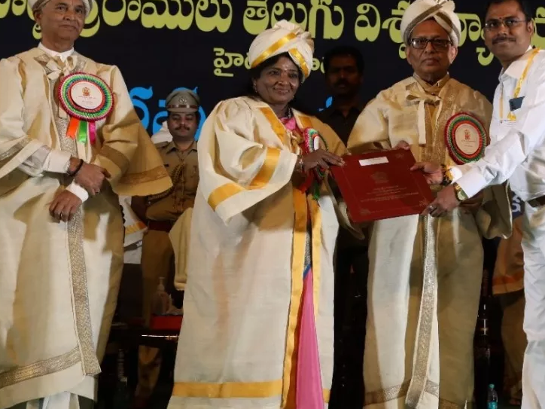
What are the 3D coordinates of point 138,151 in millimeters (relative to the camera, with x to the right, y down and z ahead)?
(-556, -219, 4877)

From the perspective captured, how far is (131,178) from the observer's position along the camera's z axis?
4.85 m

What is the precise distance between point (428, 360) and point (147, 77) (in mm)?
3949

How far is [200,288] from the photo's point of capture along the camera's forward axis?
4576 mm

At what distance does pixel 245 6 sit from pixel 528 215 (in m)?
4.04

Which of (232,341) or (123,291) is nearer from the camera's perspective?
(232,341)

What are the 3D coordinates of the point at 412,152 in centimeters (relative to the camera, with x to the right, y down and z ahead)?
(56, -21, 466)

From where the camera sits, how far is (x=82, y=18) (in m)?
4.87

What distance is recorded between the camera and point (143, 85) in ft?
25.8

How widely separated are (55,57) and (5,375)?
1.27m

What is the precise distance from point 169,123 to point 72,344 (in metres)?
2.65

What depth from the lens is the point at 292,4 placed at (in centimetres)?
790

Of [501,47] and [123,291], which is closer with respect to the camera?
[501,47]

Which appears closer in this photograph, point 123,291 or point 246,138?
point 246,138

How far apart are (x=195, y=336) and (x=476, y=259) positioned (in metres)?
1.16

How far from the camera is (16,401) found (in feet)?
14.7

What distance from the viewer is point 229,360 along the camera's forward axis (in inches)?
175

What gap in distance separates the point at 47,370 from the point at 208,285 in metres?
0.68

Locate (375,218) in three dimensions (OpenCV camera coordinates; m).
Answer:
(0.37, 0.05, 4.19)

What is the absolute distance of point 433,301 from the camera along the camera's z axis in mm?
4589

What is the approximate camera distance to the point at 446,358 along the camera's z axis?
4.58 metres
